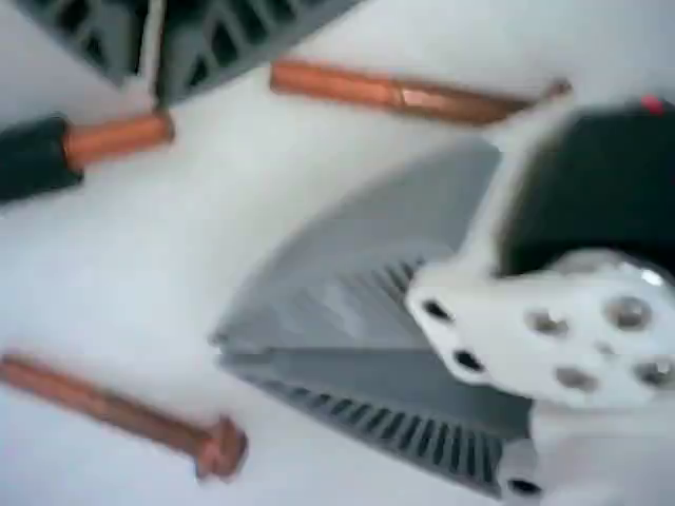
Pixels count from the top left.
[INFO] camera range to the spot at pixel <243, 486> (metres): 0.21
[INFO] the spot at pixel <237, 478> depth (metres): 0.21
